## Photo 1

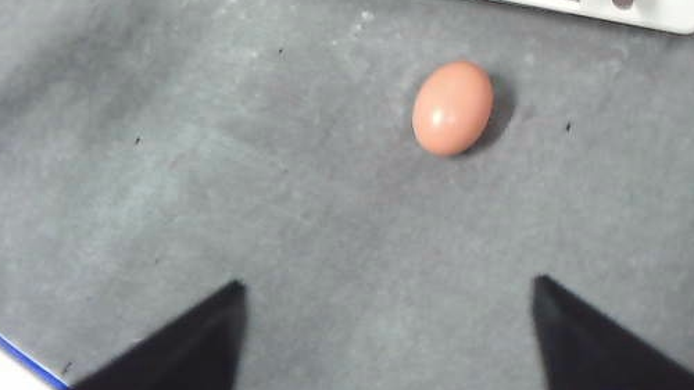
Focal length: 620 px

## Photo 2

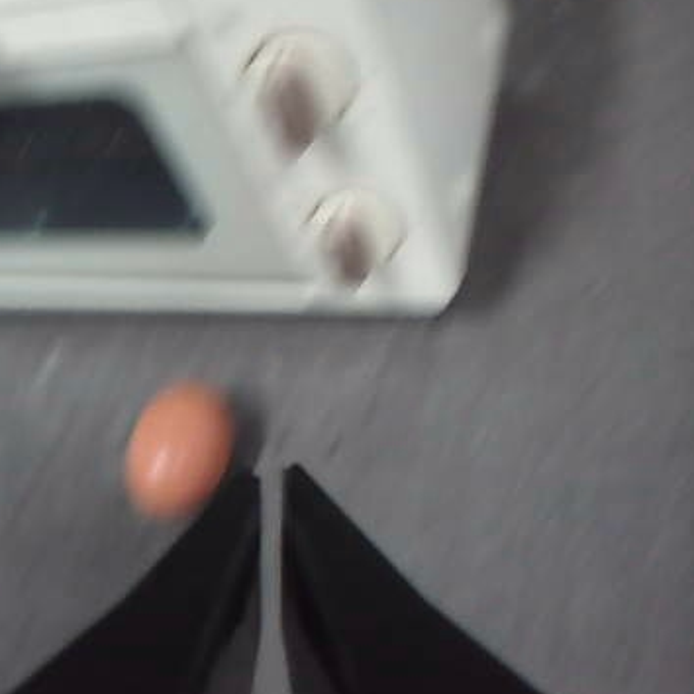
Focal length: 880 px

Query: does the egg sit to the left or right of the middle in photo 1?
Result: right
